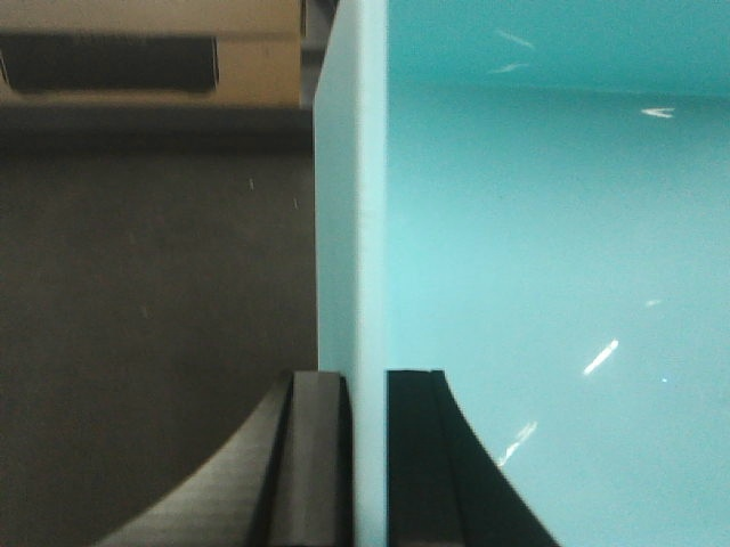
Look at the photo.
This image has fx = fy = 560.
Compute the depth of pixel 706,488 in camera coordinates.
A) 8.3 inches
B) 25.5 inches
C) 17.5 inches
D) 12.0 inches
A
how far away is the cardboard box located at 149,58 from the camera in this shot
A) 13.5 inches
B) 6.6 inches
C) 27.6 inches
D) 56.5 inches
C
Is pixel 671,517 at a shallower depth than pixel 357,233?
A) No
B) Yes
A
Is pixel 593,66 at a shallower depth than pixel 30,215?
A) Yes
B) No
A
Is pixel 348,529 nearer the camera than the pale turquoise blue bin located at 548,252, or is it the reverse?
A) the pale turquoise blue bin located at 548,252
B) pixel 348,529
B
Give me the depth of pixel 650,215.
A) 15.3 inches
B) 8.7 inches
B
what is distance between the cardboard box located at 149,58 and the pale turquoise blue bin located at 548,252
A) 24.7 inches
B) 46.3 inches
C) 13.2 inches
A
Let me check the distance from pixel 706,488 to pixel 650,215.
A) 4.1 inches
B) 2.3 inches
A
